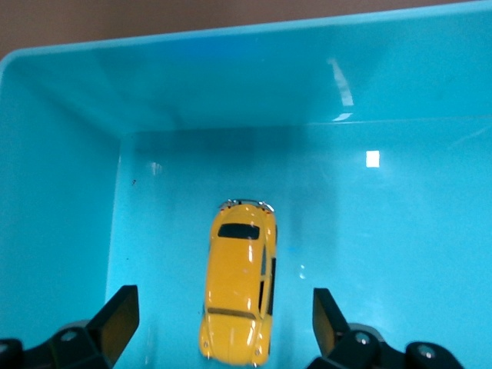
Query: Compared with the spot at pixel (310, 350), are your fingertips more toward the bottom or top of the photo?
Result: The fingertips are nearer the top of the photo than the spot at pixel (310, 350).
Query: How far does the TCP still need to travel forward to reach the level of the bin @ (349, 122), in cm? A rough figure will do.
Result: Measured along the approach axis, the fingertips are short of the bin @ (349, 122) by 7 cm.
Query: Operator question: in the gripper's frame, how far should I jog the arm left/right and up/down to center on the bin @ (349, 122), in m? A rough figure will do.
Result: To center the bin @ (349, 122) on the tool axis, the gripper moves 0.09 m to the right and 0.10 m up.
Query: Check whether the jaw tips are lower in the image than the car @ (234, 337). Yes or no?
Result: No.
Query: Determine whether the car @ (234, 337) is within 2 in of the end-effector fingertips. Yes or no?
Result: yes
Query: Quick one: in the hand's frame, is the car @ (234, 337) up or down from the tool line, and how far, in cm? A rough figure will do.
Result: The up/down offset of the car @ (234, 337) from the tool axis, in the gripper's own frame, is 3 cm down.
